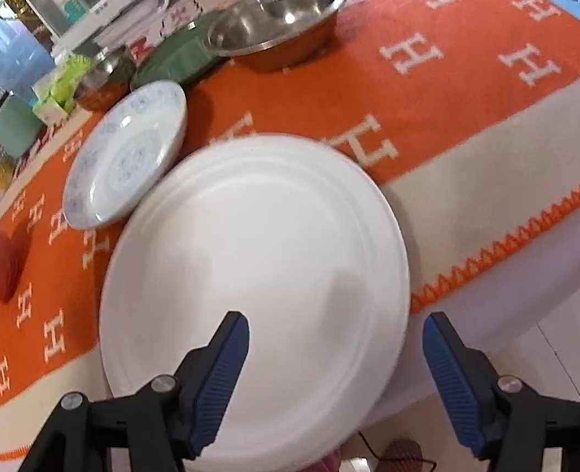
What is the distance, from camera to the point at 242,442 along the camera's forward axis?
161 millimetres

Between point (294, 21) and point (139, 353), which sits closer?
point (139, 353)

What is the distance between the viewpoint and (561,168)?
0.160 metres

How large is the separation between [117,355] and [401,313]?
20.0cm

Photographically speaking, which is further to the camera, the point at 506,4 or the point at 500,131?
the point at 506,4

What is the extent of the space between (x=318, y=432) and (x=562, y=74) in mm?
312

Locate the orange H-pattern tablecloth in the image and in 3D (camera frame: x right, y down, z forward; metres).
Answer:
[444, 33], at (0.136, -0.188, 0.244)

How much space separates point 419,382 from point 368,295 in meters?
0.055

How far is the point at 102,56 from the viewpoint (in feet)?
1.888

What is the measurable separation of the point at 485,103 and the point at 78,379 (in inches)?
16.03

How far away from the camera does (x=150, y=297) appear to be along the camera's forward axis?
0.767 ft

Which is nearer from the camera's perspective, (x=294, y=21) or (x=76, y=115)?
(x=294, y=21)

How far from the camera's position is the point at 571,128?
0.542 feet

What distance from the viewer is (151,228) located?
0.828ft

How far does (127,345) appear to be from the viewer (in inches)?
8.68

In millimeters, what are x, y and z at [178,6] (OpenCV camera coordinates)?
(-244, -458, 541)

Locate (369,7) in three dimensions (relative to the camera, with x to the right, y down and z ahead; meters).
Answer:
(0.079, -0.251, 0.299)

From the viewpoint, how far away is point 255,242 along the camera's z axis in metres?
0.218
